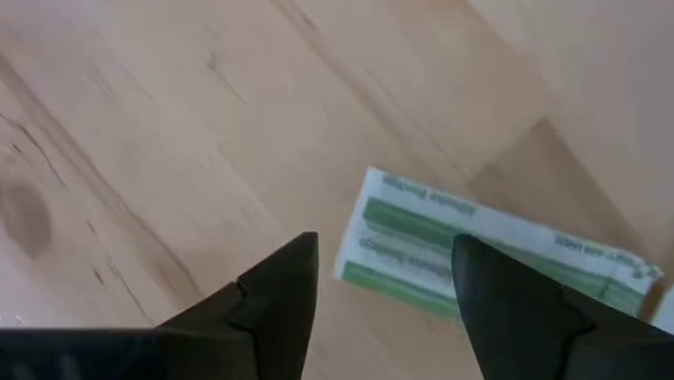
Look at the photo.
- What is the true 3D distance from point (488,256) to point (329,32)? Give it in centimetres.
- About 8.4 cm.
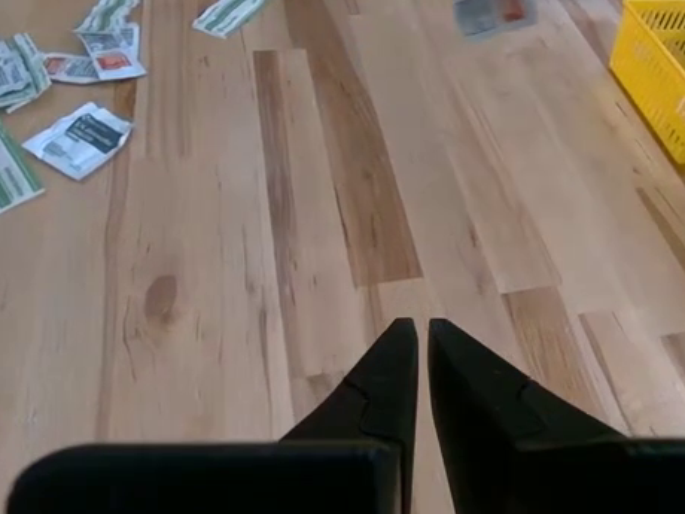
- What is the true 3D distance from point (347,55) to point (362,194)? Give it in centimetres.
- About 14.9 cm.
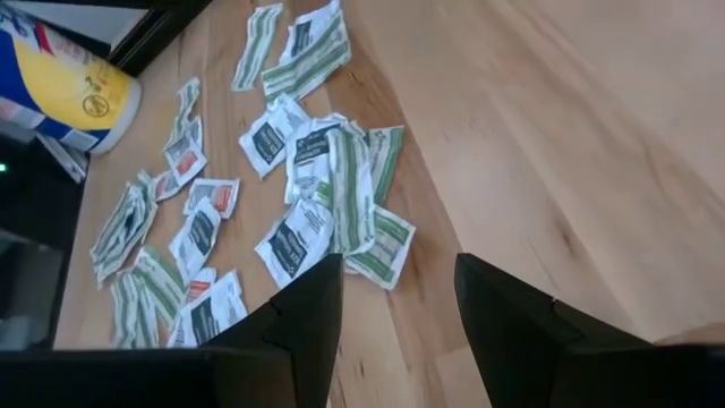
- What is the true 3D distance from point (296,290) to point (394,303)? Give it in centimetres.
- About 10.5 cm.
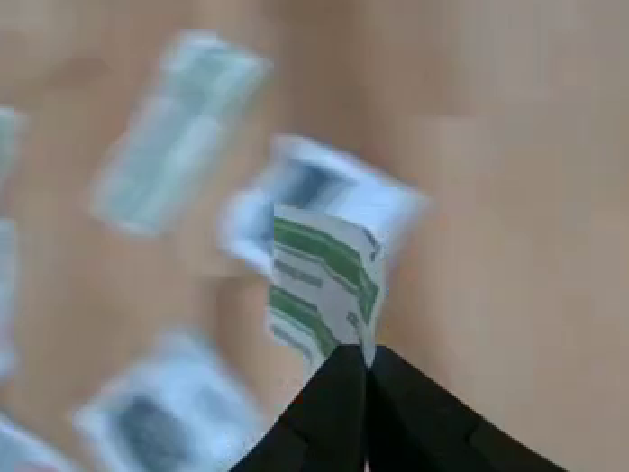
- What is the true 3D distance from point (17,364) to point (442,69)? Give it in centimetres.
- About 20.0 cm.
